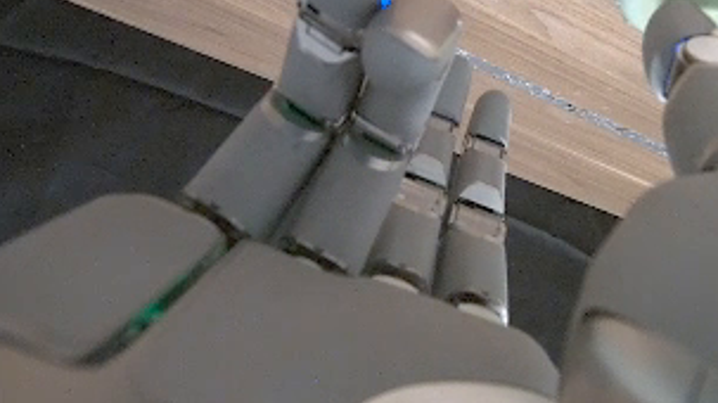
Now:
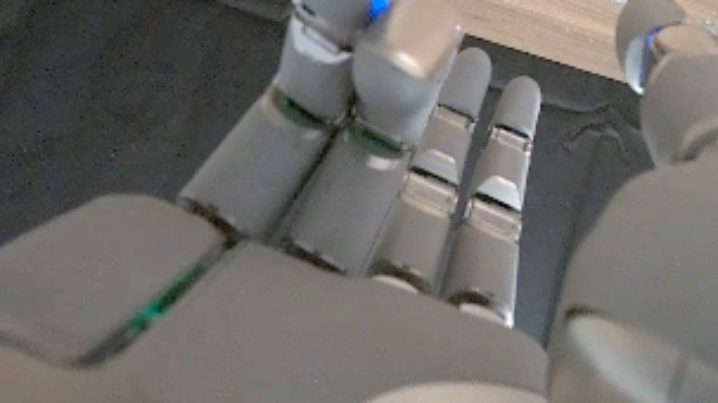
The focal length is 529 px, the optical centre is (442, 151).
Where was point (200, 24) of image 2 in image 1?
out of view
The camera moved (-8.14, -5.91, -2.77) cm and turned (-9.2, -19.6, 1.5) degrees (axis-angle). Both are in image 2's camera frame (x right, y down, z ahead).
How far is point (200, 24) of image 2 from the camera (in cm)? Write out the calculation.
Same point in image 1: out of view, so can't triangulate
Estimated depth ≈ 62.0 cm
